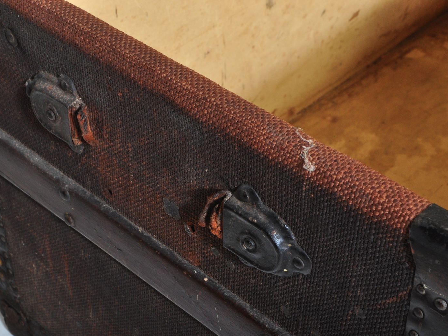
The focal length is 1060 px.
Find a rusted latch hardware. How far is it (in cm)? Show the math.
Position in the image: (261, 235)
Endpoints: (227, 199), (305, 274)
Apparent size = sqrt((305 - 227)^2 + (274 - 199)^2) = 108 px
True size ≈ 6.5 cm
Depth = focal length * true size / apparent size = 1060 * 6.5 / 108 = 63.8 cm
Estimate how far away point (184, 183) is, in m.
0.672
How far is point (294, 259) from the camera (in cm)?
63.5
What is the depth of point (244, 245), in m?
0.644
